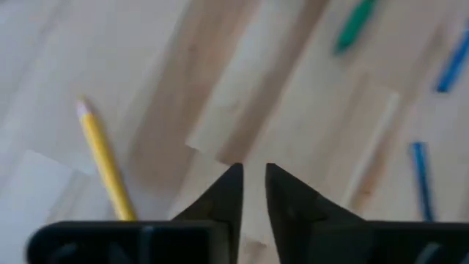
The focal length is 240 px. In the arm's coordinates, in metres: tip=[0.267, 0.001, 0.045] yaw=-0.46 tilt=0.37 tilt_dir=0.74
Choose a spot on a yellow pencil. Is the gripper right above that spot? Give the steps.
Yellow pencil: pixel (95, 136)
Spot straight below the gripper: (238, 160)
Offset right in the image ~ -0.094 m
Offset up in the image ~ 0.017 m
Image right, in the arm's axes = (cos(yaw), sin(yaw)) = (cos(-0.46), sin(-0.46)) = (0.896, -0.444)
Image up, in the arm's axes = (-sin(yaw), cos(yaw)) = (0.444, 0.896)
Move = offset right * image right + offset up * image up = -0.094 * (0.896, -0.444) + 0.017 * (0.444, 0.896) = (-0.077, 0.057) m
New position = tip + move = (0.267, 0.001) + (-0.077, 0.057) = (0.190, 0.058) m
Distance to move = sqrt((-0.077)**2 + 0.057**2) = 0.096 m
Lined up (within 0.02 m)? 0.096 >= 0.02, so no
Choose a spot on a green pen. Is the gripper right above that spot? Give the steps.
Green pen: pixel (360, 15)
Spot straight below the gripper: (238, 160)
Offset right in the image ~ 0.093 m
Offset up in the image ~ 0.108 m
Image right, in the arm's axes = (cos(yaw), sin(yaw)) = (cos(-0.46), sin(-0.46)) = (0.896, -0.444)
Image up, in the arm's axes = (-sin(yaw), cos(yaw)) = (0.444, 0.896)
Move = offset right * image right + offset up * image up = 0.093 * (0.896, -0.444) + 0.108 * (0.444, 0.896) = (0.131, 0.055) m
New position = tip + move = (0.267, 0.001) + (0.131, 0.055) = (0.398, 0.056) m
Distance to move = sqrt(0.131**2 + 0.055**2) = 0.142 m
Lined up (within 0.02 m)? 0.142 >= 0.02, so no
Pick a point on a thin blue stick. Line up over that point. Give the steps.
Thin blue stick: pixel (418, 146)
Spot straight below the gripper: (238, 160)
Offset right in the image ~ 0.145 m
Offset up in the image ~ 0.008 m
Image right, in the arm's axes = (cos(yaw), sin(yaw)) = (cos(-0.46), sin(-0.46)) = (0.896, -0.444)
Image up, in the arm's axes = (-sin(yaw), cos(yaw)) = (0.444, 0.896)
Move = offset right * image right + offset up * image up = 0.145 * (0.896, -0.444) + 0.008 * (0.444, 0.896) = (0.133, -0.057) m
New position = tip + move = (0.267, 0.001) + (0.133, -0.057) = (0.400, -0.056) m
Distance to move = sqrt(0.133**2 + (-0.057)**2) = 0.145 m
Lined up to begin with (within 0.02 m)? 0.145 >= 0.02, so no
